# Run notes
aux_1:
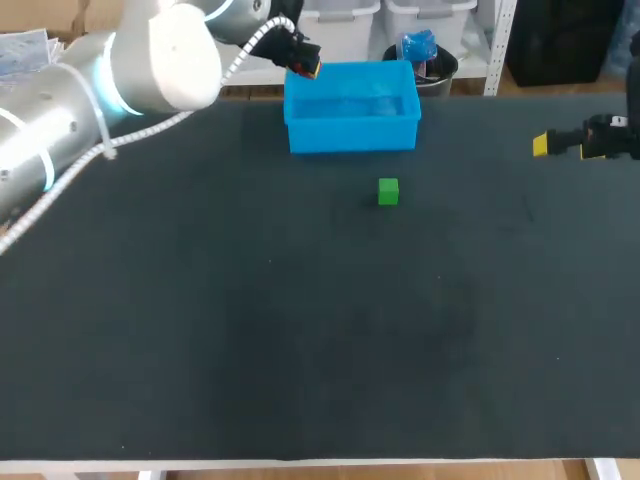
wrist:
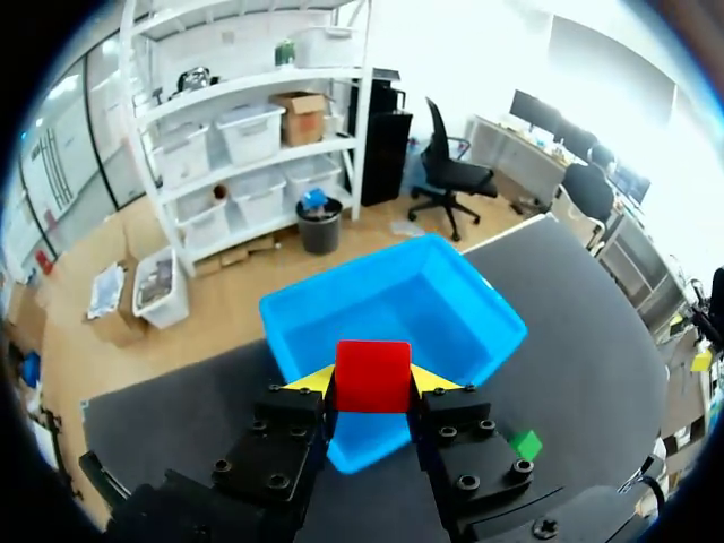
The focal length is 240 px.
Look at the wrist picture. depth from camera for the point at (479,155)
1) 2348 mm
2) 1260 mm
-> 1
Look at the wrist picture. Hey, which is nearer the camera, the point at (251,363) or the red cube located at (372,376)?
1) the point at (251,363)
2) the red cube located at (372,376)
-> 2
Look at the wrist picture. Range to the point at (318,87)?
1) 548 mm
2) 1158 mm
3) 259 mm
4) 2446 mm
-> 2
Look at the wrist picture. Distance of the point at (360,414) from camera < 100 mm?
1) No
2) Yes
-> 1
